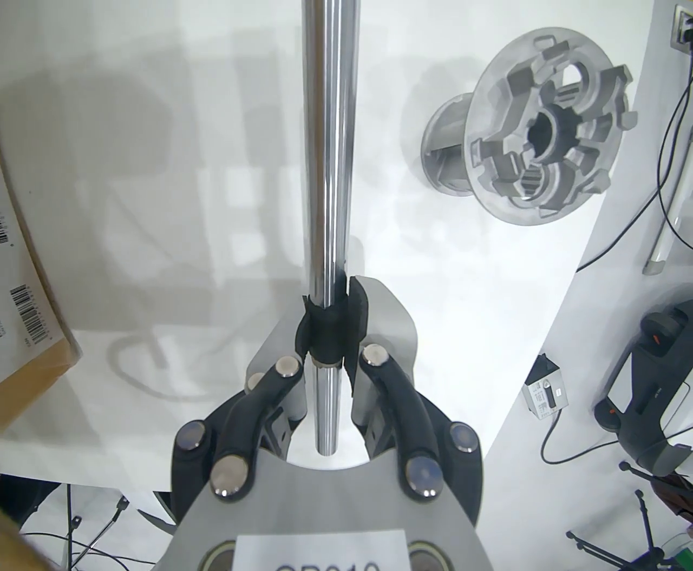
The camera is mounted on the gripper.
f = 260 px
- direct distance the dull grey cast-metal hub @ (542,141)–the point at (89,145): 193 mm
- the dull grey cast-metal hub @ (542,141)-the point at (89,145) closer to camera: the dull grey cast-metal hub @ (542,141)
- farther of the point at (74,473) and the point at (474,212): the point at (74,473)
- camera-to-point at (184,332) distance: 163 mm
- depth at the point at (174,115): 115 mm
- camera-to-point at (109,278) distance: 146 mm
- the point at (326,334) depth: 112 mm
